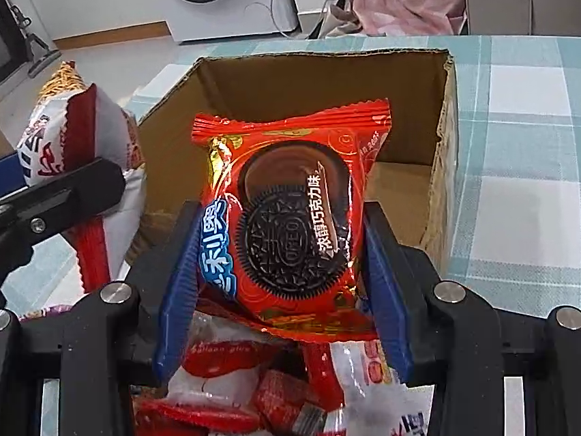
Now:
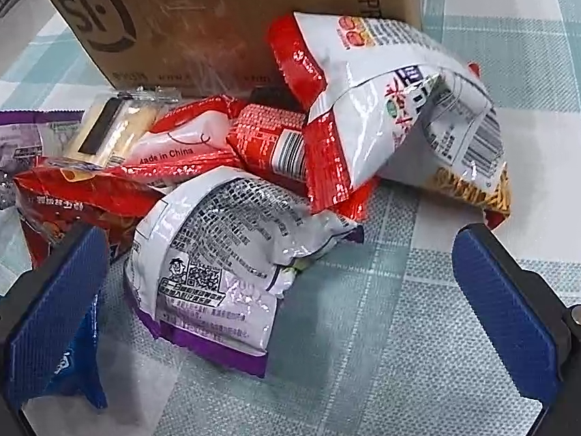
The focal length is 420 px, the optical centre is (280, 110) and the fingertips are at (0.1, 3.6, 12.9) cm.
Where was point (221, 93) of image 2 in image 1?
[250, 338]
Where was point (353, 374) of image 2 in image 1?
out of view
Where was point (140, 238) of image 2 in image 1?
out of view
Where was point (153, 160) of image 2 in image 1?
[189, 408]
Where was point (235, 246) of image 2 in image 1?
out of view
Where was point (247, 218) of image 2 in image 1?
out of view
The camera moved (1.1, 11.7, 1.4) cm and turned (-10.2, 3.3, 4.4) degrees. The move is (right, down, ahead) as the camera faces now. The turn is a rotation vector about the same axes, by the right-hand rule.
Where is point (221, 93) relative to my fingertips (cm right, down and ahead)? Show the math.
Match in image 1: (250, 338)
Lens distortion: too large to triangulate
Depth ~ 27.8 cm
Right of the camera = (x - centre x) * depth / focal length = (221 - 280) * 27.8 / 420 = -3.9 cm
Down from the camera = (y - centre y) * depth / focal length = (93 - 110) * 27.8 / 420 = -1.1 cm
Offset = (right, down, depth) - fingertips = (-3.9, -1.1, 27.8) - (0.1, 3.6, 12.9) = (-4.0, -4.7, 14.9) cm
Between the fingers? no
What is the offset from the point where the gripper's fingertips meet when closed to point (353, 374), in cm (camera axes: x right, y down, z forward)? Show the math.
Match in image 1: out of view, so can't triangulate
Depth ~ 15.0 cm
Right of the camera ~ 3.1 cm
Down from the camera ~ 11.2 cm
Offset = (right, down, depth) - fingertips = (3.1, 11.2, 15.0) - (0.1, 3.6, 12.9) = (3.0, 7.6, 2.1) cm
Between the fingers? no
